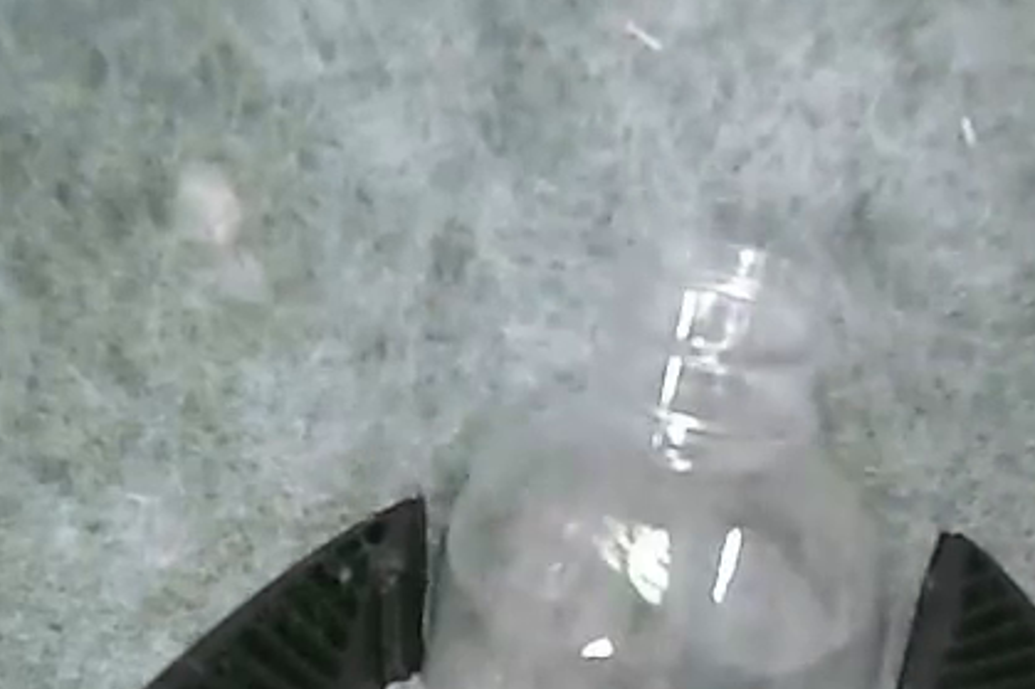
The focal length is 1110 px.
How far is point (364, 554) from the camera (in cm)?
12.2
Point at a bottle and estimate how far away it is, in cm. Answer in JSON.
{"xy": [658, 623], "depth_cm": 12.9}
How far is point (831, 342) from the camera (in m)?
0.123
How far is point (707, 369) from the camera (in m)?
0.124
